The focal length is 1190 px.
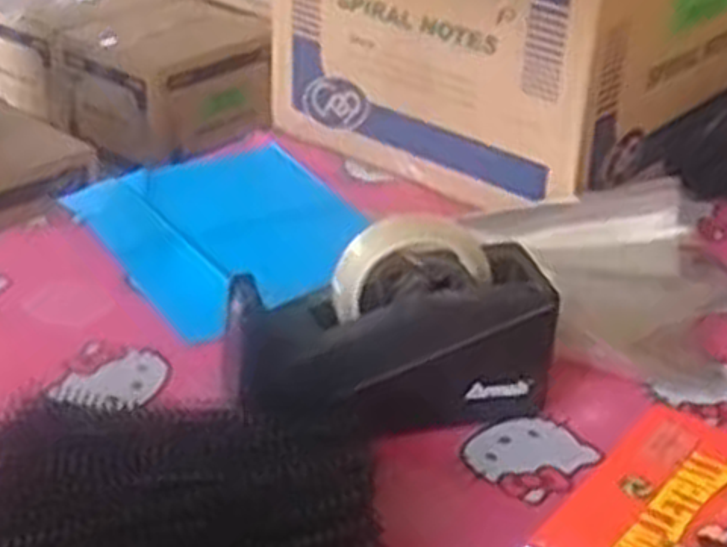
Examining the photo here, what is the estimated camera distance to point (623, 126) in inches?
39.80

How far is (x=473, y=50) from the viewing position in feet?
3.261

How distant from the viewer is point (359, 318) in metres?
0.728

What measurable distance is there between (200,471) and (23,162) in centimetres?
173.8

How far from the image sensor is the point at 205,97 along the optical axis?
2944 millimetres

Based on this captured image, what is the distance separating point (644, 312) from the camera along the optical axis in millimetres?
966

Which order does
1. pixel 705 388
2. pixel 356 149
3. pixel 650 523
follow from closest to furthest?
pixel 650 523
pixel 705 388
pixel 356 149

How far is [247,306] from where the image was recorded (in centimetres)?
72.7

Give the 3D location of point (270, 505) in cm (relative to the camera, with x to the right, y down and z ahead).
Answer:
(-4.7, 11.7, 59.8)

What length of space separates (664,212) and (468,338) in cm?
31.3

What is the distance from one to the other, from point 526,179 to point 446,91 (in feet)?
0.334

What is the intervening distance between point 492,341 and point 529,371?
40 mm

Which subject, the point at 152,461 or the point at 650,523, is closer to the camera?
the point at 650,523

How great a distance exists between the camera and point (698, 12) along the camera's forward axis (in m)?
1.061

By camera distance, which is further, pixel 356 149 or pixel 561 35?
pixel 356 149

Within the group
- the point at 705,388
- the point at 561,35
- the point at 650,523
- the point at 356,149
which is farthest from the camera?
the point at 356,149

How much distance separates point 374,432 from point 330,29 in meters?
0.477

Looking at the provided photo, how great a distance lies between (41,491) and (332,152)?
1.923 ft

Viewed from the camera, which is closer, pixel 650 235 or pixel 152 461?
pixel 152 461

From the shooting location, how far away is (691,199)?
1.074m

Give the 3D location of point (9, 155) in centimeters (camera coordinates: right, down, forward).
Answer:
(-65.3, -21.8, 222.9)

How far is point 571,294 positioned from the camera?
0.981 metres

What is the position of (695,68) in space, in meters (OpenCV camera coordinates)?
(0.304, -0.187, 1.092)
